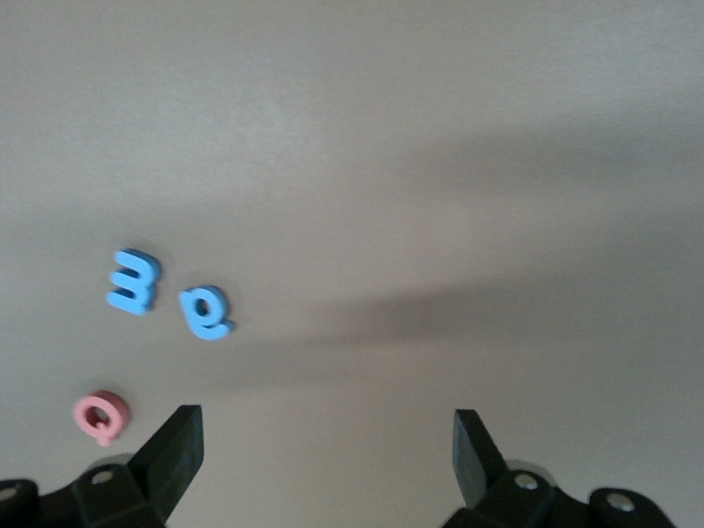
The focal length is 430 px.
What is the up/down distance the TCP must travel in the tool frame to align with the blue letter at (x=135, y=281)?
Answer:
Up 47 millimeters
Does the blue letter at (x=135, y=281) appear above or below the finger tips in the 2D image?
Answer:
Above
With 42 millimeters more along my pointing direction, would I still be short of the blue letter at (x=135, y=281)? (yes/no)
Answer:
Yes
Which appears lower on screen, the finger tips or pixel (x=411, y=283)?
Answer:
The finger tips
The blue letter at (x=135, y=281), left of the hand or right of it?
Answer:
Left
